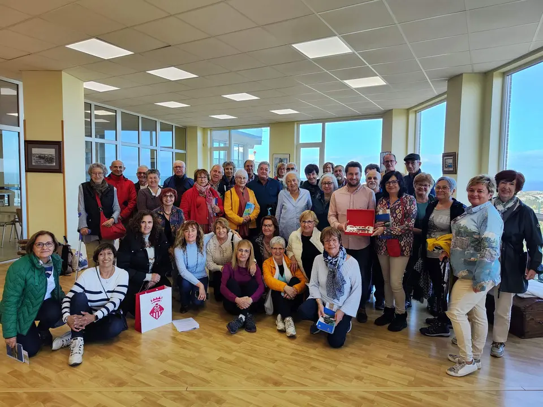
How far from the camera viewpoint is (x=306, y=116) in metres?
10.1

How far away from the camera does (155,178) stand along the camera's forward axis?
442cm

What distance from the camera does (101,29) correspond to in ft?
13.4

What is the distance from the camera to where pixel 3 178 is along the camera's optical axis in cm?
615

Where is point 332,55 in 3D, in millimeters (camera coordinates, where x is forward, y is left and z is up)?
(4930, -902, 2182)

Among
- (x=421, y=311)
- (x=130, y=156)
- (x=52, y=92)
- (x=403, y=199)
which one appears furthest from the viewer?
(x=130, y=156)

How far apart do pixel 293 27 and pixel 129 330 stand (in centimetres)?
380

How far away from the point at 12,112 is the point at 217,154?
284 inches

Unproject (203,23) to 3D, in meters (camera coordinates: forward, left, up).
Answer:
(3.90, 0.79, 2.10)

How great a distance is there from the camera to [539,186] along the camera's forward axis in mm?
4621

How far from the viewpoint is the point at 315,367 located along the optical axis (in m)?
2.66

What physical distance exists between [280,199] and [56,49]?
388cm

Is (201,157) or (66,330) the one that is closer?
(66,330)

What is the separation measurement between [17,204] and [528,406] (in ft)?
25.7

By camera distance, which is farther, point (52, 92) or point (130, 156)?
point (130, 156)

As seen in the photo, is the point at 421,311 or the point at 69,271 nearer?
the point at 421,311

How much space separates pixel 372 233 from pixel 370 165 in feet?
4.50

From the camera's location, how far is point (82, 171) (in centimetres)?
631

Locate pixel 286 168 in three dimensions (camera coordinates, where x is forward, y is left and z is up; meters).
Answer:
(5.47, -0.24, 0.57)

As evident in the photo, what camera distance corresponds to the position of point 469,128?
576 cm

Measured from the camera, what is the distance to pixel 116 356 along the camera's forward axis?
278 cm

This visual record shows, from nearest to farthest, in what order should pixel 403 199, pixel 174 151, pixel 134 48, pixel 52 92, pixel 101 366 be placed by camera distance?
1. pixel 101 366
2. pixel 403 199
3. pixel 134 48
4. pixel 52 92
5. pixel 174 151

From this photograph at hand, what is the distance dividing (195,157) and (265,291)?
966 cm
